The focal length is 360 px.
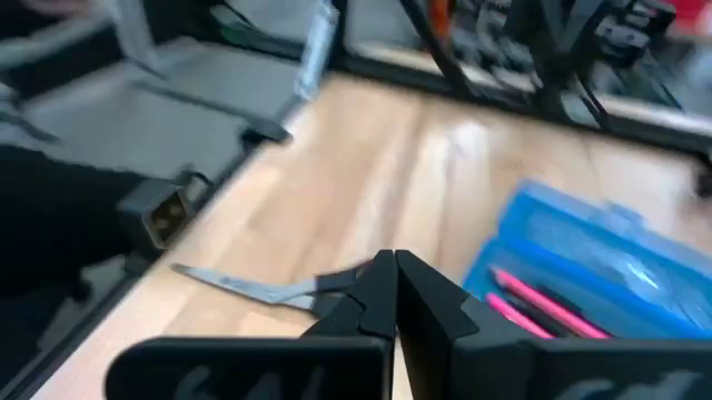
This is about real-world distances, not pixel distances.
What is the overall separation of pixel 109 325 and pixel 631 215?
1.704ft

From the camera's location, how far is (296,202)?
0.362 metres

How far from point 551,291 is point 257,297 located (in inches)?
9.34

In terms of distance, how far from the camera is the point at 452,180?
422mm

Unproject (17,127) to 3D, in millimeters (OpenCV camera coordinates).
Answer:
(-1469, -317, 1551)

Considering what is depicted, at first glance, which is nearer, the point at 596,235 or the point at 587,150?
the point at 596,235

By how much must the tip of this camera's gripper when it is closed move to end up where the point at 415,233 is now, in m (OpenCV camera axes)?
(0.046, 0.014, 0.243)

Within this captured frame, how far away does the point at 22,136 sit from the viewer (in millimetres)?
1513

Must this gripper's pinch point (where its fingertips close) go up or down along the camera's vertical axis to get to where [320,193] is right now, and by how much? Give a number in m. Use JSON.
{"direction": "up", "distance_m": 0.025}

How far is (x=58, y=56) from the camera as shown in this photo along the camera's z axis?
64.11 inches

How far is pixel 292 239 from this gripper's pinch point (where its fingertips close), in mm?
228

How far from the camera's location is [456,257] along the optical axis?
336 mm

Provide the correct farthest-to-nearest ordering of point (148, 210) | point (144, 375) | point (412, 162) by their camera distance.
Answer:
point (412, 162)
point (148, 210)
point (144, 375)

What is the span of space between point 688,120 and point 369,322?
30.30 inches

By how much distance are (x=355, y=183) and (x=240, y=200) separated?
0.120 meters

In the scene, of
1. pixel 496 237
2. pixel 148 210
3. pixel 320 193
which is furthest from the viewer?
pixel 320 193

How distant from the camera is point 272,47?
2.003 feet

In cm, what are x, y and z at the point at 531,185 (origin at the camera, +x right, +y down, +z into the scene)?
(20.9, -1.9, 43.4)

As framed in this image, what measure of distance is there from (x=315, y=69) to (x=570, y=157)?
379 mm

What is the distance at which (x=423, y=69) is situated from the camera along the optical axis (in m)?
0.601

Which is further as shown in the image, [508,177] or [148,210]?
[508,177]

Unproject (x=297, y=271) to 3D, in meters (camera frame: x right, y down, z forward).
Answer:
(-0.050, 0.059, 0.301)

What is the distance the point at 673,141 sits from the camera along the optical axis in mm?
534

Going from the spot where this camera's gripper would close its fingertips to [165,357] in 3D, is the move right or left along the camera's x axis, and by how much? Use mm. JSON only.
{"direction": "left", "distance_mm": 29}

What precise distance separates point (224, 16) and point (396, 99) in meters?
0.317

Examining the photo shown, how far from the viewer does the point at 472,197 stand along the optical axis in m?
0.404

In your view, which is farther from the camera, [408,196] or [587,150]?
[587,150]
